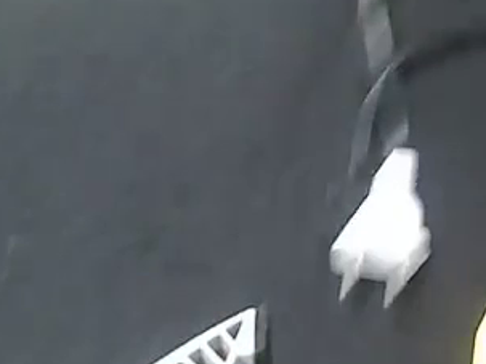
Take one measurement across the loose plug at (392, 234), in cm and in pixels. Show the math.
True size ≈ 2.5 cm
Endpoints: (356, 211), (428, 256)
Apparent size = √((428 − 356)² + (256 − 211)²) = 85 px
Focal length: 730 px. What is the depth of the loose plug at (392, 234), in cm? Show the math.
Distance = focal length × true size ÷ apparent size = 730 × 2.5 ÷ 85 = 21.5 cm
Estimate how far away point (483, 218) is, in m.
0.22
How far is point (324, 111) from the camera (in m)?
0.24
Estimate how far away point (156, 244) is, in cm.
21.6
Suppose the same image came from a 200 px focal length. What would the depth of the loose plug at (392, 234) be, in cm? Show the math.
Distance = focal length × true size ÷ apparent size = 200 × 2.5 ÷ 85 = 5.9 cm
